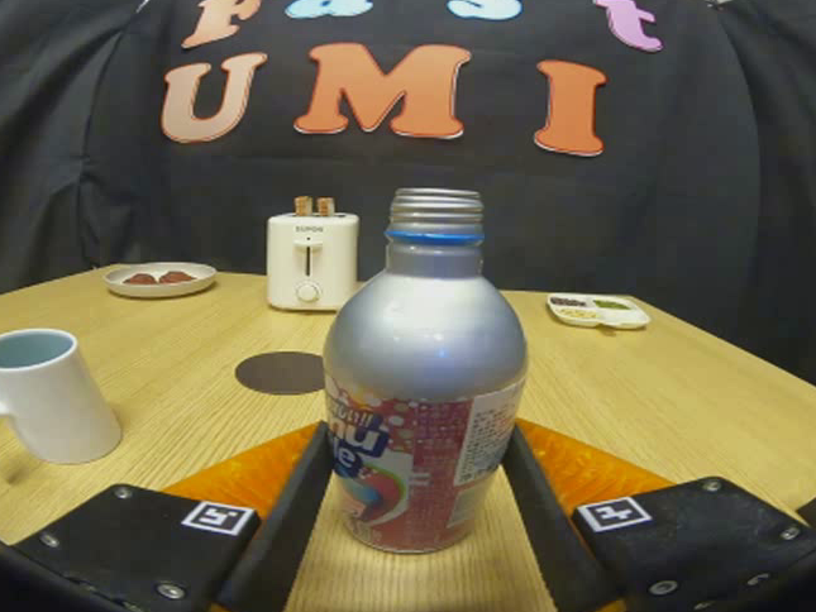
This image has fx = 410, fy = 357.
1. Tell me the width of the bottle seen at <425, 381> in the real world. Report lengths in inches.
I'd estimate 2.4 inches.
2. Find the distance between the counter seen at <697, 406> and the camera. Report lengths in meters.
Its depth is about 0.301 meters.
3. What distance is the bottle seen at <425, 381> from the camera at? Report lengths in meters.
Somewhere near 0.106 meters.
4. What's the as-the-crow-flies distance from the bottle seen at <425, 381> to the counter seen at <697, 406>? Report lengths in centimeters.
It comes to 36.1 centimeters.
